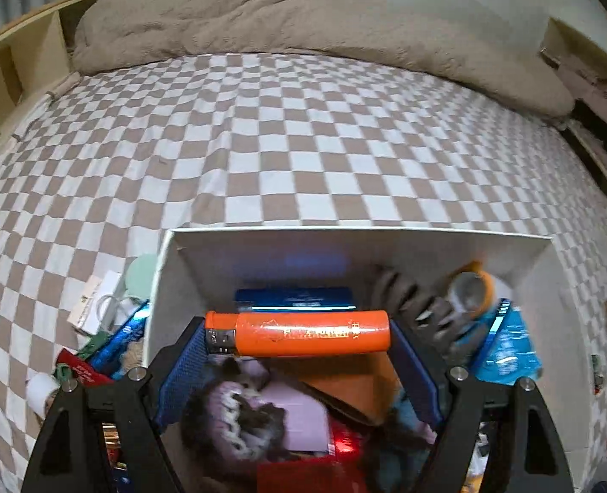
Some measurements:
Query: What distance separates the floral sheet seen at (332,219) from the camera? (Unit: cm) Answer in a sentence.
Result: I don't see a floral sheet.
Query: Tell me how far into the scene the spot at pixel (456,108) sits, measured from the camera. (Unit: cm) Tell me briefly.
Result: About 52.2 cm.
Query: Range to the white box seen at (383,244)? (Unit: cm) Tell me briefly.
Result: Roughly 14.9 cm from the viewpoint.
